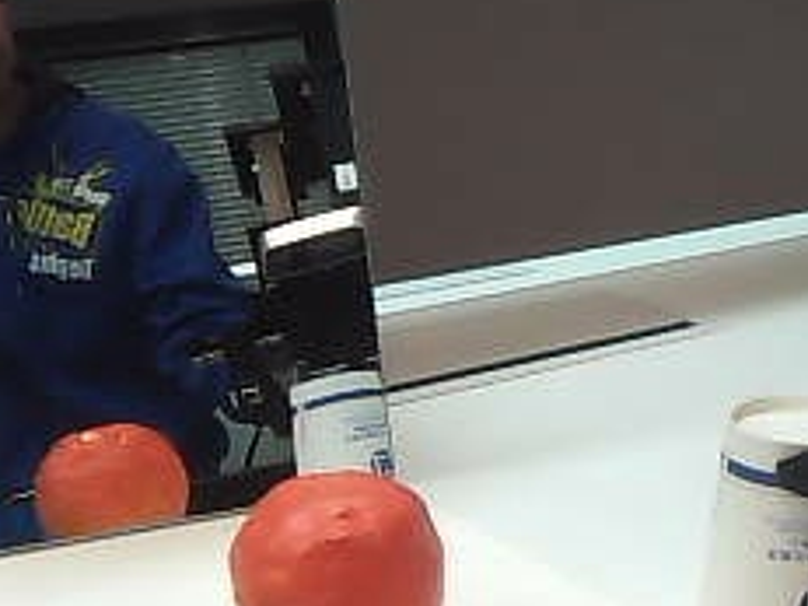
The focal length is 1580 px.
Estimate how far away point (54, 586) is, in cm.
60.9
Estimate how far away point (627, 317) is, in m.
0.984
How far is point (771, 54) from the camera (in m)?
1.125
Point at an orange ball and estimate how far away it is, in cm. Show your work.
Position in the image: (110, 478)
Opposite edges: (36, 491), (184, 463)
Size in pixels = √((184 − 36)² + (491 − 463)²) = 151 px
Real size ≈ 6.0 cm
Distance = focal length × real size / size in pixels = 1580 × 6.0 / 151 = 62.8 cm
